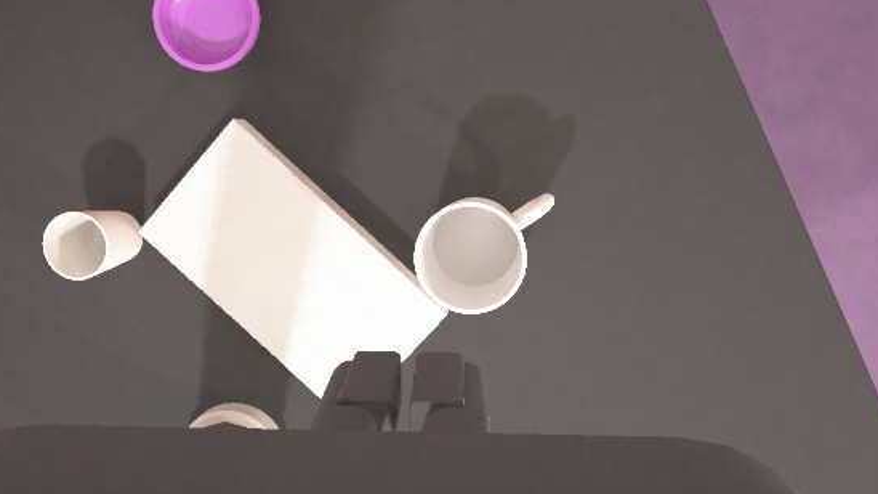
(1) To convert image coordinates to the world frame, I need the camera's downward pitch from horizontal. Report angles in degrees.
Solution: 80 deg
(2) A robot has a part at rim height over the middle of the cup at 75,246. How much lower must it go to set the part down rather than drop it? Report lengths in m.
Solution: 0.055 m
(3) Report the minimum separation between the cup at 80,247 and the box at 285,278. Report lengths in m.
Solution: 0.009 m
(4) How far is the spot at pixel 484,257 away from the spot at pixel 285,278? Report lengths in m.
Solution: 0.161 m
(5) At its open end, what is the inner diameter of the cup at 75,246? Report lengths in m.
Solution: 0.050 m
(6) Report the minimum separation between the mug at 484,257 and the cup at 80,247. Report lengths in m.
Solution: 0.239 m
